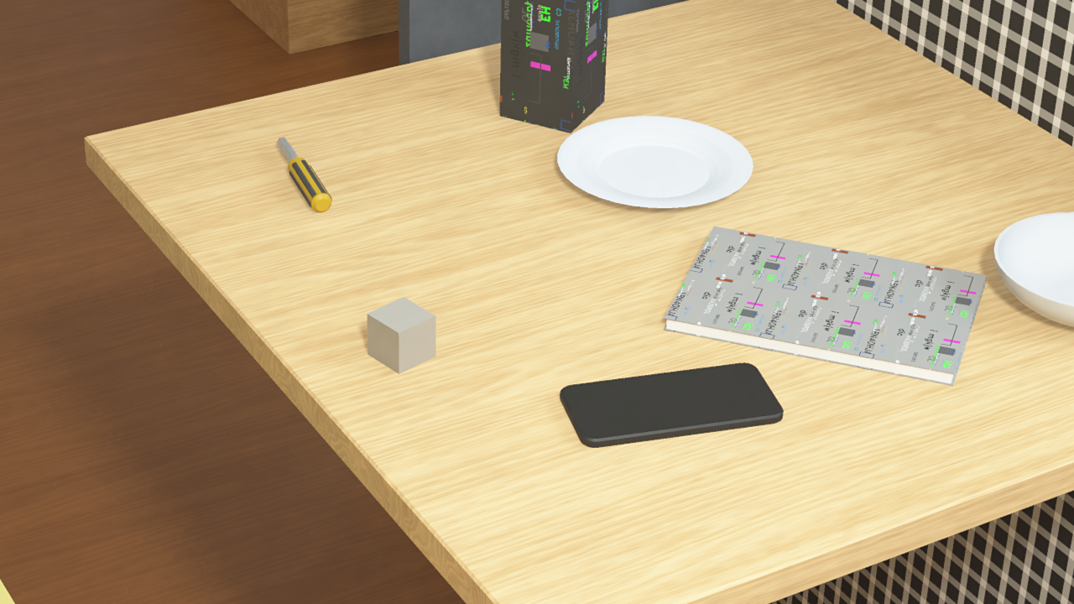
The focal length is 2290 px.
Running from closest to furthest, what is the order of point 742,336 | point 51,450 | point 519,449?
point 519,449 < point 742,336 < point 51,450

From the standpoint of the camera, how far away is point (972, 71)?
2.13m

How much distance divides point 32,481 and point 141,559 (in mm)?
239

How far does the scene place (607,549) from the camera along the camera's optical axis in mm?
1519

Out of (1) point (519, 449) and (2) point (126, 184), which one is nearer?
(1) point (519, 449)

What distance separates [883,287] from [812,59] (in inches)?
17.20

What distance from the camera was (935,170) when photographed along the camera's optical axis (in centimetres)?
198.6

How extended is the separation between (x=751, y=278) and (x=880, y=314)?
0.11 meters

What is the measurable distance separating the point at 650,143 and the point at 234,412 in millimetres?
1416

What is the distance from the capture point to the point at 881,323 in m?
1.75

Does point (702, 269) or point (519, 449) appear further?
point (702, 269)

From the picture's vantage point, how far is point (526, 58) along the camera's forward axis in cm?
201.2

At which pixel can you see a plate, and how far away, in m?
(654, 162), 1.978 m

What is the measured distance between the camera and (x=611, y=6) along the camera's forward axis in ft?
10.93

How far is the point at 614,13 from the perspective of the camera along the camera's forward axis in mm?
3340

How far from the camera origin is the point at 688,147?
78.69 inches

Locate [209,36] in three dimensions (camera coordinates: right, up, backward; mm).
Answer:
(-624, 506, -4358)

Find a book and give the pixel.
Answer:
[829,304]

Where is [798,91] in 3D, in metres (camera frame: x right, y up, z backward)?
(0.241, 0.195, -2.113)
